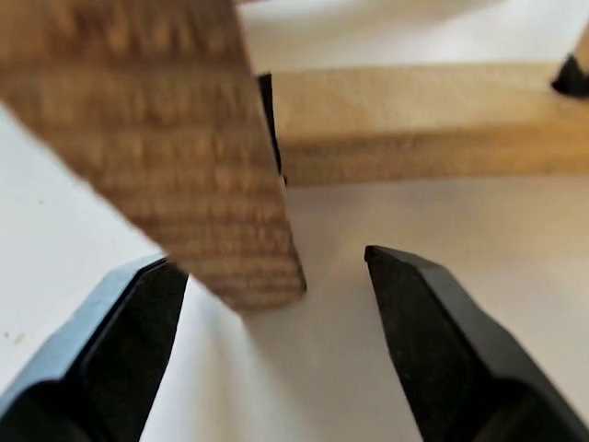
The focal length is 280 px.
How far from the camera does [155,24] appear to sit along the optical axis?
1.23 inches

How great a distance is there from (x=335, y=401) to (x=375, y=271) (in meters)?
0.043

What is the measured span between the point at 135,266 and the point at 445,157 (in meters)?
0.117

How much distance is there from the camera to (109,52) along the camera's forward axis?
0.107 ft

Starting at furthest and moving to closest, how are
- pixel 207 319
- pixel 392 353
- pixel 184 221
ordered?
1. pixel 207 319
2. pixel 392 353
3. pixel 184 221

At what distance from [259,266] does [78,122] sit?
0.156ft

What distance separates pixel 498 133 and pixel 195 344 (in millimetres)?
135

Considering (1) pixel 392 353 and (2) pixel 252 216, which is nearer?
(2) pixel 252 216

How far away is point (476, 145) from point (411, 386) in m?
0.093

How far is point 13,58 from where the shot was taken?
0.031 m

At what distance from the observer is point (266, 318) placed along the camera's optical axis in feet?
0.322

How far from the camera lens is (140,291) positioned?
0.223ft

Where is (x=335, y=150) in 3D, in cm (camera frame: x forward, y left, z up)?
(10.5, -1.9, 3.3)

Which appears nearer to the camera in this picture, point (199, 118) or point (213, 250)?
point (199, 118)

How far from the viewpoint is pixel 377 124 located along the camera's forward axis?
104 mm

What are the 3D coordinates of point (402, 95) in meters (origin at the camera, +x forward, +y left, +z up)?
(0.110, -0.046, 0.056)

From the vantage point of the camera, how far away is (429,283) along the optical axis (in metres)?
0.065

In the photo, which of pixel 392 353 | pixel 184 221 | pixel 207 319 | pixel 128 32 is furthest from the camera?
pixel 207 319

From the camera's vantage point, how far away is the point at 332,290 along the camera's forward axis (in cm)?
9.9

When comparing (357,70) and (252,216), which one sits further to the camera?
(357,70)

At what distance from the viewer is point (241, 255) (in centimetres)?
6.8

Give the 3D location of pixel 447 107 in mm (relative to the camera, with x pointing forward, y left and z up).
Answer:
(107, -62, 50)

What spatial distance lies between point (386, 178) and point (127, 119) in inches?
4.03
